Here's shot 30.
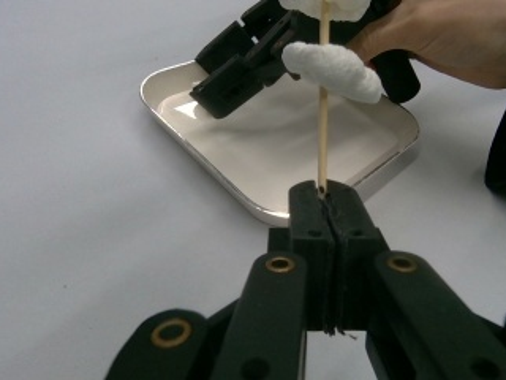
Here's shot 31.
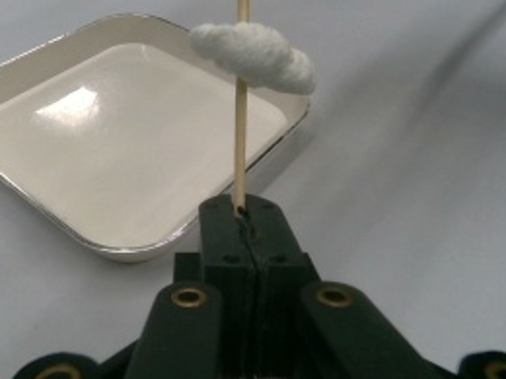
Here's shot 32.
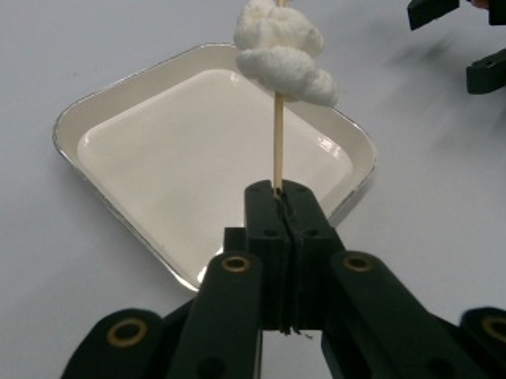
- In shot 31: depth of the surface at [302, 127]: 0.244 m.
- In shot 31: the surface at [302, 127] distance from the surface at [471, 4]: 0.245 m.
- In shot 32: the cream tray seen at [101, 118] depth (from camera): 0.206 m.
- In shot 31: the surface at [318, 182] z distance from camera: 0.215 m.
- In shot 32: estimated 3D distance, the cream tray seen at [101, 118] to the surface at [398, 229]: 0.191 m.
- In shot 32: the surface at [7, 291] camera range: 0.146 m.
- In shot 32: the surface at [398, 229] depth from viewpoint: 0.206 m.
